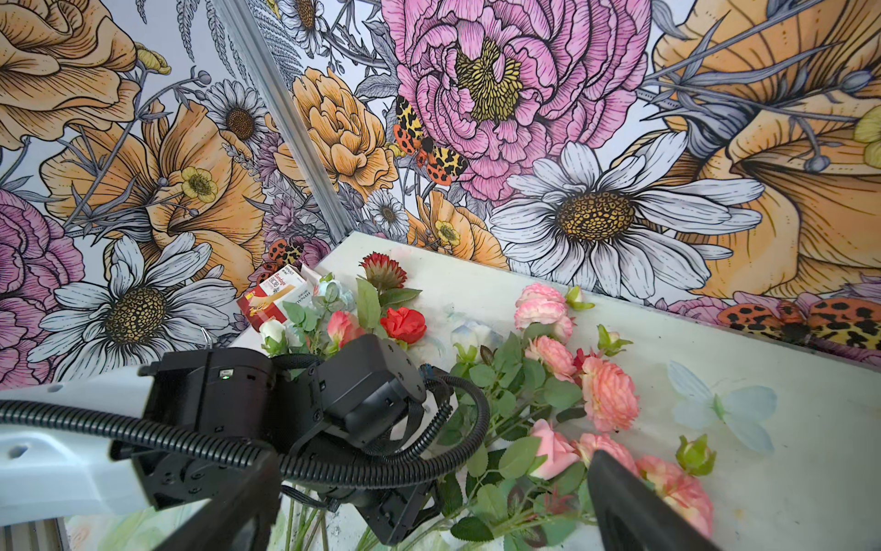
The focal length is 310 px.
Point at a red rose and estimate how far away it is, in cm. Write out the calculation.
Location: (405, 322)
Edges: (385, 317), (425, 332)
Size in pixels = √((425 - 385)² + (332 - 317)²) = 43 px
Real size ≈ 7.0 cm
Distance = focal length × real size / size in pixels = 310 × 7.0 / 43 = 50.5 cm
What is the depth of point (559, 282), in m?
0.564
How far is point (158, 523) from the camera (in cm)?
42.6
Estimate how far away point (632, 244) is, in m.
0.440
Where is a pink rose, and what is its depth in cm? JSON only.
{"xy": [680, 490], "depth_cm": 28.0}
